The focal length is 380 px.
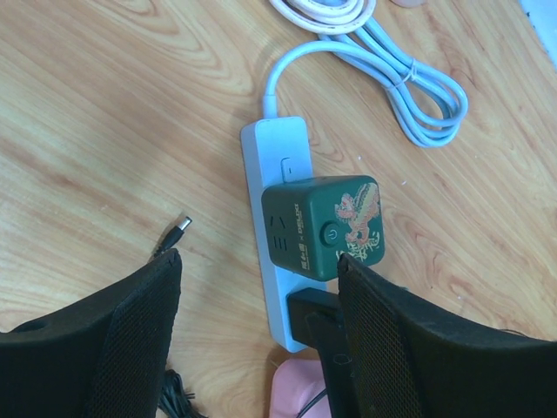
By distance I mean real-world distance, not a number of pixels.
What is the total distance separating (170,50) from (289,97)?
0.099m

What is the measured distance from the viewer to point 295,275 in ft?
0.908

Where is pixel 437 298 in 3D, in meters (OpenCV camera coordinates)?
(0.173, 0.097, 0.417)

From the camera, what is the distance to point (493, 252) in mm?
473

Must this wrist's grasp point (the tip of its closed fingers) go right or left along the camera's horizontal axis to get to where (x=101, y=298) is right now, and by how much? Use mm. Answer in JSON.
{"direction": "left", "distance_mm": 38}

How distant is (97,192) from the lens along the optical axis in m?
0.228

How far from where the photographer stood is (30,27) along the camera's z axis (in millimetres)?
205

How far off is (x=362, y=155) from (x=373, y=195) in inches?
4.84

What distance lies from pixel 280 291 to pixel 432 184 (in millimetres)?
223

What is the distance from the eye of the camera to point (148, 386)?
0.106m

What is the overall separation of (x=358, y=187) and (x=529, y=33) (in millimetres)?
437

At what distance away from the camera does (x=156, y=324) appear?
0.113 meters

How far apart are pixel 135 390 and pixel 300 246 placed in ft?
0.457

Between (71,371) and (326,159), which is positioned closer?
(71,371)

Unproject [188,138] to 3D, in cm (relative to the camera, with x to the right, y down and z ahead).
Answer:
(-6.3, -4.9, 25.8)

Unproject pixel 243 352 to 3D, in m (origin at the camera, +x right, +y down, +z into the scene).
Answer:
(-0.028, 0.111, 0.289)

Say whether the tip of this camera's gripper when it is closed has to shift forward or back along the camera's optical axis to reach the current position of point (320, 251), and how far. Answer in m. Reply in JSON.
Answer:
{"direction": "forward", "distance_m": 0.066}

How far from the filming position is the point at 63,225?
0.718 ft

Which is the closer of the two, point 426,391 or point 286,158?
point 426,391

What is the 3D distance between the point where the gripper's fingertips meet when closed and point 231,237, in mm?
134

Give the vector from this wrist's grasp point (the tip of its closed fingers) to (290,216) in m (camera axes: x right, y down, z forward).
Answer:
(0.015, -0.016, 0.077)

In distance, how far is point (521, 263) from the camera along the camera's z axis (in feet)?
1.675

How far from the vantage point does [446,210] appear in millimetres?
419

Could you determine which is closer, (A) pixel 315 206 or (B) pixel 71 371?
(B) pixel 71 371

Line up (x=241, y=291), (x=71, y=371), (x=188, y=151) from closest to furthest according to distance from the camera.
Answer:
(x=71, y=371) → (x=188, y=151) → (x=241, y=291)

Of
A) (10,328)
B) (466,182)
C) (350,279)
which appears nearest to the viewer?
(350,279)

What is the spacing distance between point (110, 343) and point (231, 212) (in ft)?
0.661
